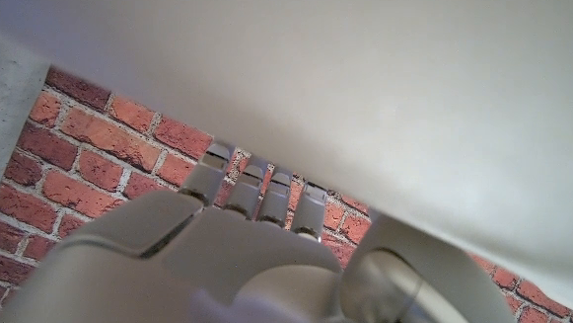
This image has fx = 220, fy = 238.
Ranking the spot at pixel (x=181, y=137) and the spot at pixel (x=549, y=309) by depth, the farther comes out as the spot at pixel (x=549, y=309).
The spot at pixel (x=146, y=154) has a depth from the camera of 19 in.
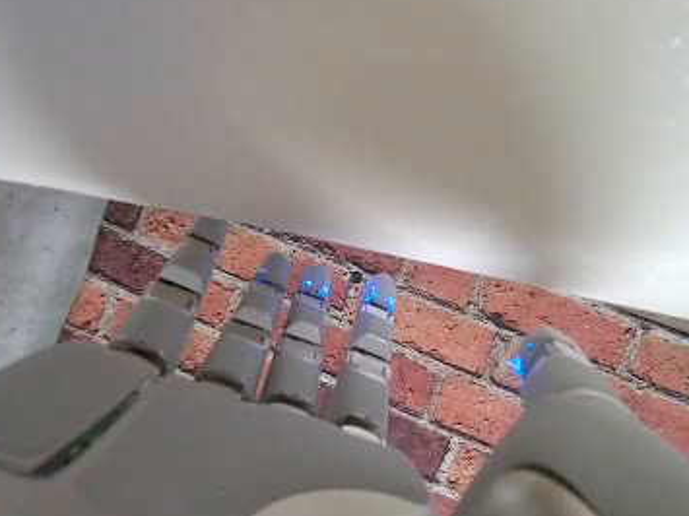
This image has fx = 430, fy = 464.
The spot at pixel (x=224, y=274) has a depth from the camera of 23 in.
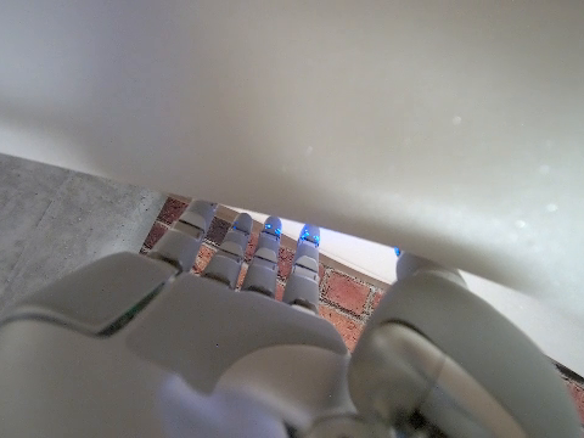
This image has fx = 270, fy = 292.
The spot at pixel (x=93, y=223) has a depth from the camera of 23 in.
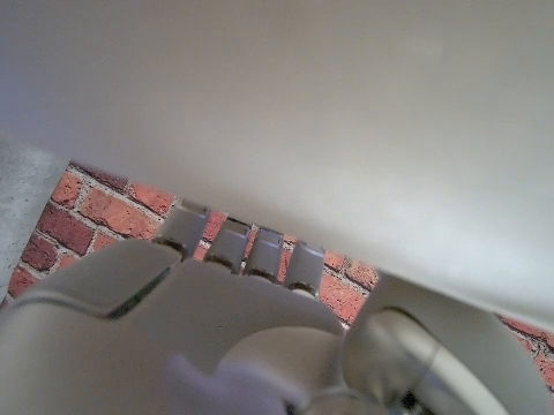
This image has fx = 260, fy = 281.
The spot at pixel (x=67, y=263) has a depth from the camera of 20 in.
